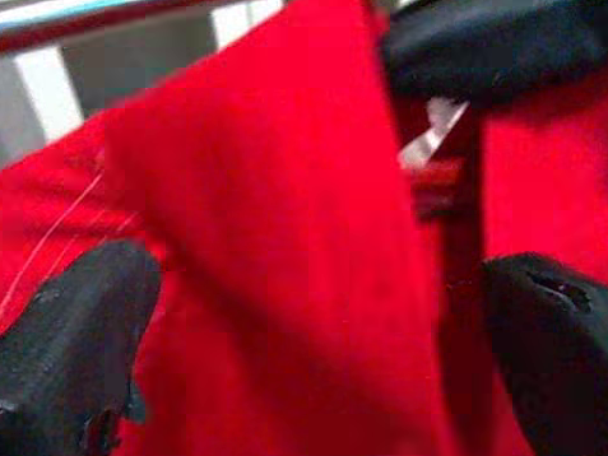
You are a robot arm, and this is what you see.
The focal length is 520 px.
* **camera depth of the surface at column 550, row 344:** 3.1 inches
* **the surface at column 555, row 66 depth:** 4.3 inches
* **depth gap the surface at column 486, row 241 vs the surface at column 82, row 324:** 1.8 inches
